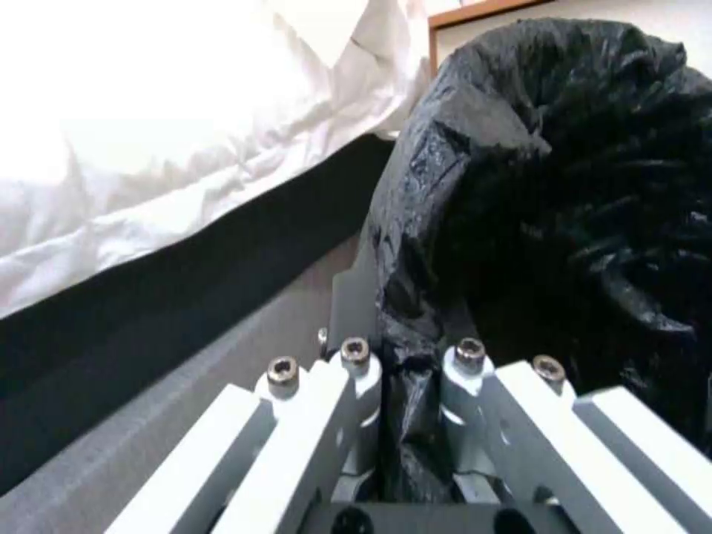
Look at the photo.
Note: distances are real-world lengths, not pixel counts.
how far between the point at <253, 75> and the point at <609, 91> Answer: That's roughly 355 millimeters.
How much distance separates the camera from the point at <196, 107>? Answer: 360 millimeters, roughly.
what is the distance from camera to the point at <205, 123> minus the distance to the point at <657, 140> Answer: Looks like 220 millimeters.
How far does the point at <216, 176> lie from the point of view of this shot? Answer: Depth: 395 millimeters.
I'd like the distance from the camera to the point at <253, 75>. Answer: The camera is 403 millimeters from the point at <253, 75>.
